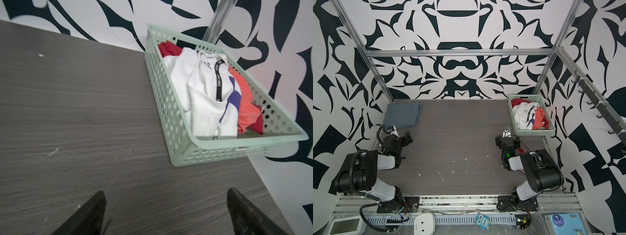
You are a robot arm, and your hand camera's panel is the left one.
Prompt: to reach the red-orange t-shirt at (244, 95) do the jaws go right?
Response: yes

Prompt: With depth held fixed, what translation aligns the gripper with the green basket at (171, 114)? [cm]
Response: 0.5 right; 0.2 up

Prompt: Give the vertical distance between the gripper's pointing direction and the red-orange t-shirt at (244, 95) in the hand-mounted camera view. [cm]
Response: 1.0 up

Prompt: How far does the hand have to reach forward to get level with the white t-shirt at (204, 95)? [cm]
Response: 12.6

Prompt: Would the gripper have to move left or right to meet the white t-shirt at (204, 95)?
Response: right

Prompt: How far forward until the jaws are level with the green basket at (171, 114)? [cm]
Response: 12.2

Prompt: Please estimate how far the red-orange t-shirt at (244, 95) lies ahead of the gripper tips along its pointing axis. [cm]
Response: 18.5

